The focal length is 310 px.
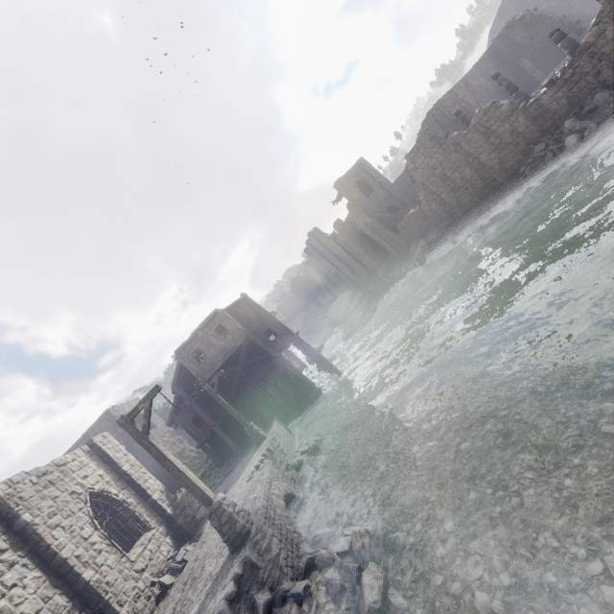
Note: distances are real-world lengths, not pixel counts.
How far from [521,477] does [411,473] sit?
2.95 metres

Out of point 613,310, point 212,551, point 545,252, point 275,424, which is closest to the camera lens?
point 613,310

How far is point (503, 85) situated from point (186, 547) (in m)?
31.1

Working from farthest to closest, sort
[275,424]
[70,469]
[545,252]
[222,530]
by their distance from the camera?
[275,424]
[70,469]
[545,252]
[222,530]

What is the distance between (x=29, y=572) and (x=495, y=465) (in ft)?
42.9

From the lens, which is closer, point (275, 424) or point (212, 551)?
point (212, 551)

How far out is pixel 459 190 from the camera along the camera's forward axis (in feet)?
82.8

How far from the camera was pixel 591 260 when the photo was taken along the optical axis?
892 centimetres

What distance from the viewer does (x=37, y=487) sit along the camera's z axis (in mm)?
10797

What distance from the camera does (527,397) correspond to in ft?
22.5

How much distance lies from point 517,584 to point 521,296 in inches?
350

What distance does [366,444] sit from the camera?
1118 centimetres

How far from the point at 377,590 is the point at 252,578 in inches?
129

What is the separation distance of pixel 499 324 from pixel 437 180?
1970 centimetres

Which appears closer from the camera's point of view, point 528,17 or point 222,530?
point 222,530

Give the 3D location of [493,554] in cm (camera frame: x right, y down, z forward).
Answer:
(287, 382, 473)

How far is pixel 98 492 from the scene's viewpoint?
13.0 m

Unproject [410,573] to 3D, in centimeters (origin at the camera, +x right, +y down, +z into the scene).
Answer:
(190, 491, 566)

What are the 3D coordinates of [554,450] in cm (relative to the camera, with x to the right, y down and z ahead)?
(436, 252, 540)

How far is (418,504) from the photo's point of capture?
688 cm

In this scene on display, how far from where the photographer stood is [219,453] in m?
27.8

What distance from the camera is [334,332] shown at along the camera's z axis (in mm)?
48281

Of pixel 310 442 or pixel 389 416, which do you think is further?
pixel 310 442
